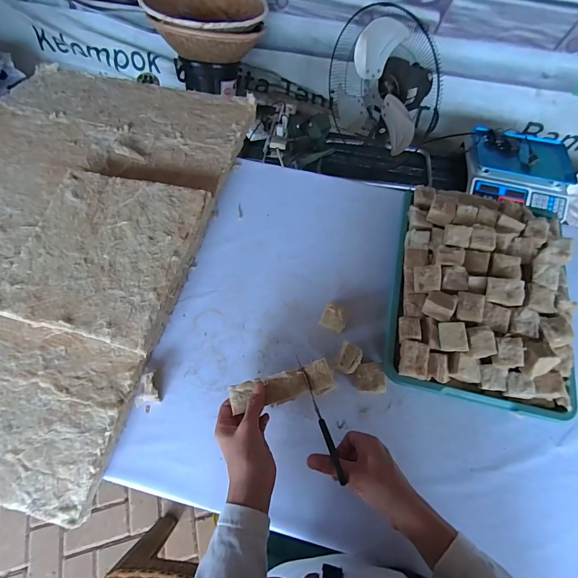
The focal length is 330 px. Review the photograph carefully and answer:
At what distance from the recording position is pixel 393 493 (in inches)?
14.46

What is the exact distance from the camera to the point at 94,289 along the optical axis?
50.9 cm

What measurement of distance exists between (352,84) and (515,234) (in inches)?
34.53

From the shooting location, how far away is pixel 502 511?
0.459 meters

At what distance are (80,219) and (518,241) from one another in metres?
0.702

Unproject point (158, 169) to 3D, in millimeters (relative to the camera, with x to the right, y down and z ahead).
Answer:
(-254, -234, 642)

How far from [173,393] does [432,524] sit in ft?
1.217

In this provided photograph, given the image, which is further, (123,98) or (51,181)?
(123,98)

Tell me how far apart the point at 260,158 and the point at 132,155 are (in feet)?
2.278

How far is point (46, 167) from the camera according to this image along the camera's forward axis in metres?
0.642

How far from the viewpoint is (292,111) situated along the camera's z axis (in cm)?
125.9

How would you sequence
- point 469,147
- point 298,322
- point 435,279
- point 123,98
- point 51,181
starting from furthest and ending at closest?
point 469,147, point 123,98, point 51,181, point 298,322, point 435,279

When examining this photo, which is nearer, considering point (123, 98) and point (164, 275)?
point (164, 275)

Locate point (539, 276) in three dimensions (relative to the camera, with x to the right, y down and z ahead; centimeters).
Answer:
(35.9, -1.8, 48.1)

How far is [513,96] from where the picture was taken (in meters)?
1.255

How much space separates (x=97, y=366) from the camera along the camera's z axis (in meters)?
0.498

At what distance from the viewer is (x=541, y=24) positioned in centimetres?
109.0

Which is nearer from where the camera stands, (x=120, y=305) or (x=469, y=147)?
(x=120, y=305)

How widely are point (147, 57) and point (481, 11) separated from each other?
4.221 ft

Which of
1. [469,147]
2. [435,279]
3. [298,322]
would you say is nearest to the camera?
[435,279]

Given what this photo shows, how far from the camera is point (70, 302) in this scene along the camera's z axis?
501 millimetres

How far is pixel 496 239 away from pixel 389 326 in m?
0.209

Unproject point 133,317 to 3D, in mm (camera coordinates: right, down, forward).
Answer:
(-233, 41, 494)
